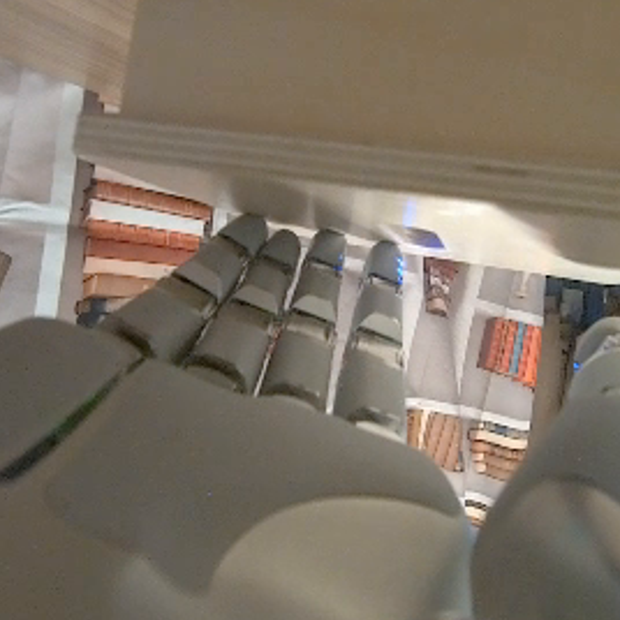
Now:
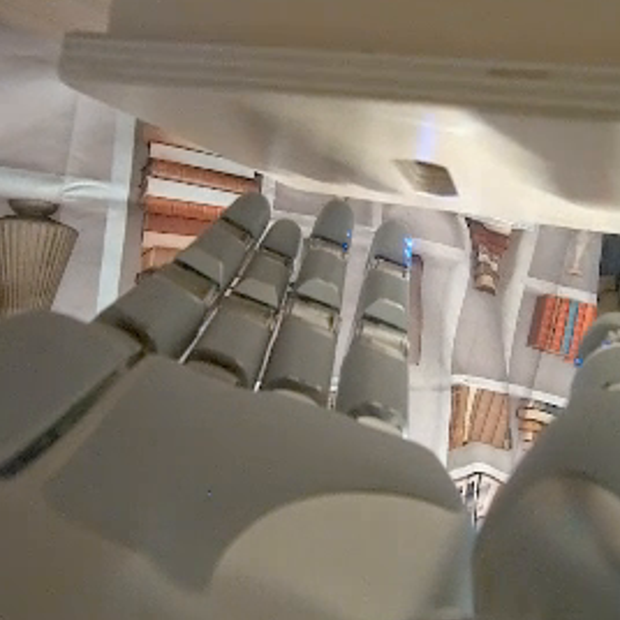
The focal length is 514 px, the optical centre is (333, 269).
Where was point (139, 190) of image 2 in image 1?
[81, 213]
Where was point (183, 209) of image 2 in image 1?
[130, 233]
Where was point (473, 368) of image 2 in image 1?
[425, 391]
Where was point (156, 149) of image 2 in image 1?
[100, 170]
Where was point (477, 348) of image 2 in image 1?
[430, 370]
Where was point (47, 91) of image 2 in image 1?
out of view
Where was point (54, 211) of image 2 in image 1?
out of view
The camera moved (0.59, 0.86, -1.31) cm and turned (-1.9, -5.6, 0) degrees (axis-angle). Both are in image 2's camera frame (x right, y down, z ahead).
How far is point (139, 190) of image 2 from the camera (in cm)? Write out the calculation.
In image 1: (81, 213)
Lens distortion: small
Corrected for the turn = (81, 213) rotated by (1.9, 5.6, 0) degrees = (140, 198)
Shift in y = 198 - 190 = 8 px, too small to triangulate
Depth ≈ 54.6 cm
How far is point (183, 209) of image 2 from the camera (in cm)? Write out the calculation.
In image 1: (130, 233)
Lens distortion: small
Corrected for the turn = (130, 233) rotated by (1.9, 5.6, 0) degrees = (186, 217)
Shift in y = 217 - 209 = 8 px, too small to triangulate
Depth ≈ 57.8 cm
